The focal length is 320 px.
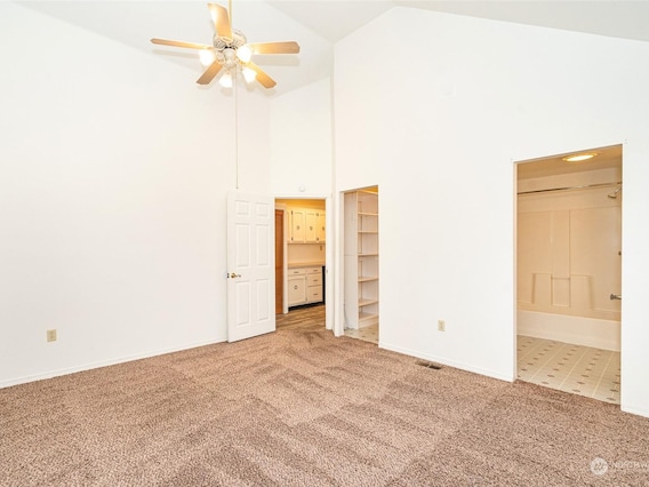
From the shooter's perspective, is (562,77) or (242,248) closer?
(562,77)

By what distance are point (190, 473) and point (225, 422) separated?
0.55m

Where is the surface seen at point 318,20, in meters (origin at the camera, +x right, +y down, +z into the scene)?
(-0.08, -2.67, 3.84)

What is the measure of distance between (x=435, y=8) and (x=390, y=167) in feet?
5.49

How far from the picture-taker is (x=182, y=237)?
13.3ft

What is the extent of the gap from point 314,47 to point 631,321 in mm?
4454

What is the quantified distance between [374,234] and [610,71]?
12.2 feet

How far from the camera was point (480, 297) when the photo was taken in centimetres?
331

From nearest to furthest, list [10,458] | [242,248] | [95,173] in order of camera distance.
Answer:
[10,458] < [95,173] < [242,248]

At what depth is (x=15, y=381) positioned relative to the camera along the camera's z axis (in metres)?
2.94

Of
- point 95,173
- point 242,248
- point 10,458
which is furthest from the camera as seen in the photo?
point 242,248

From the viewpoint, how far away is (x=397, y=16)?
384 centimetres

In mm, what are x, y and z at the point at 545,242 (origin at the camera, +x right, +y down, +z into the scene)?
(3312, -8, 4999)

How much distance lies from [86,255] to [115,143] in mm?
1298

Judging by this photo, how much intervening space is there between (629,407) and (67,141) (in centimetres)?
555

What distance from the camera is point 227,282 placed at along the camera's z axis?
14.4 feet

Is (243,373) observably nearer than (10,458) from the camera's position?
No

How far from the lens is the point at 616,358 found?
379cm

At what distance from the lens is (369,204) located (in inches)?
229

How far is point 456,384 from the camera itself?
10.1 feet

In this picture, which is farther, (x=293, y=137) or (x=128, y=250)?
(x=293, y=137)

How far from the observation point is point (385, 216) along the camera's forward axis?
4.05 metres

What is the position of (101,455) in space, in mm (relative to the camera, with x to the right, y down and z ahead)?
(-1419, 1343, 1969)
